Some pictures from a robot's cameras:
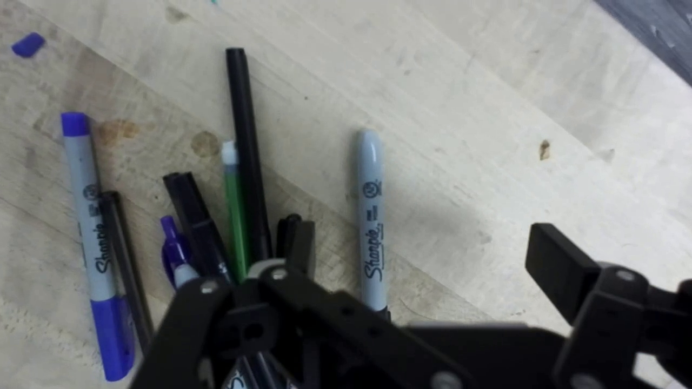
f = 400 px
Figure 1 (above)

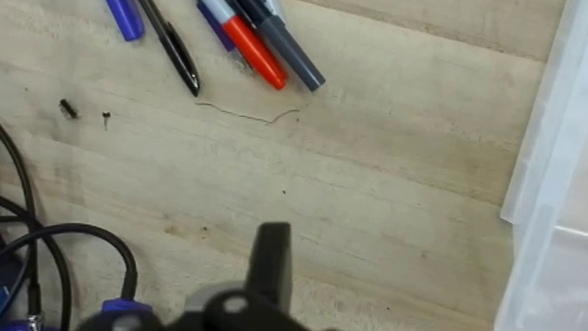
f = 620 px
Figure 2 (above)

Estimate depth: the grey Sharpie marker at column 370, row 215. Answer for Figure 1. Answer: 177 mm
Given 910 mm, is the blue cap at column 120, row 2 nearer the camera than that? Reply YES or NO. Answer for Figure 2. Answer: YES
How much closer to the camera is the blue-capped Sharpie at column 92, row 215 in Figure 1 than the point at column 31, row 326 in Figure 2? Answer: 301 mm
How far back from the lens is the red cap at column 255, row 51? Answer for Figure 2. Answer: 374 mm
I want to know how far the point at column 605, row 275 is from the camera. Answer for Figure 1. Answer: 117 mm
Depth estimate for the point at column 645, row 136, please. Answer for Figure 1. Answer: 176 mm
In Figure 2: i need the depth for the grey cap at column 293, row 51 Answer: 364 mm
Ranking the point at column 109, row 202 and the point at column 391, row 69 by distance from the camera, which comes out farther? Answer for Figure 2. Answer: The point at column 109, row 202
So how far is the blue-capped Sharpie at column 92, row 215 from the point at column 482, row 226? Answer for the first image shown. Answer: 181 mm
